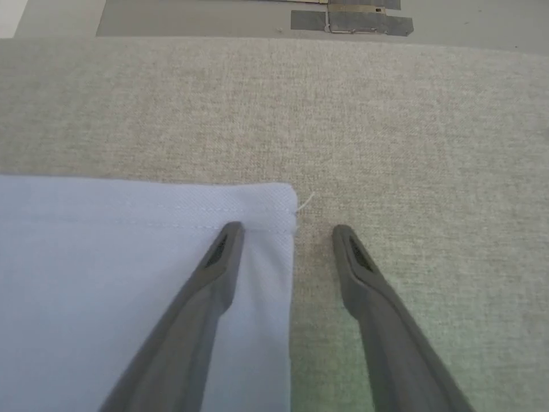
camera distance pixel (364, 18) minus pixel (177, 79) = 45.6 cm
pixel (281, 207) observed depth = 11.1 cm
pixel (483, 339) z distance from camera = 10.0 cm
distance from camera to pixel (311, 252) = 10.7 cm
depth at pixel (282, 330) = 9.9 cm
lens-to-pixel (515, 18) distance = 60.0 cm
